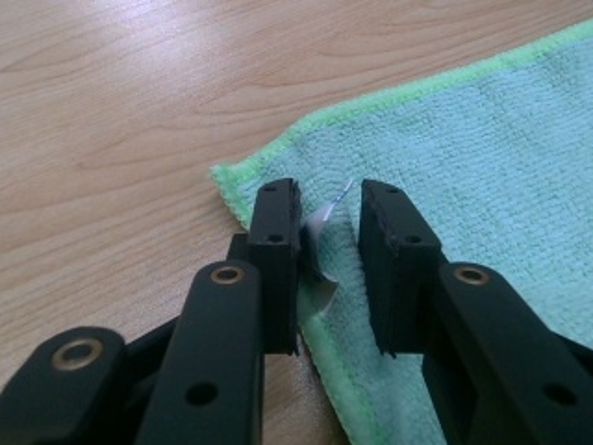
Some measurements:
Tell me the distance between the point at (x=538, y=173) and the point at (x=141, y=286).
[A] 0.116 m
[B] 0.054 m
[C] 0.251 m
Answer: [A] 0.116 m
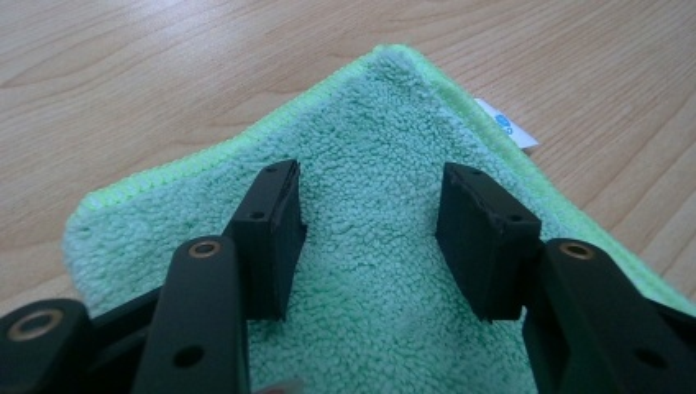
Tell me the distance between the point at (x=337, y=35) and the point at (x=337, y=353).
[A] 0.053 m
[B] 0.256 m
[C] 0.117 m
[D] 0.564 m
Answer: [C] 0.117 m
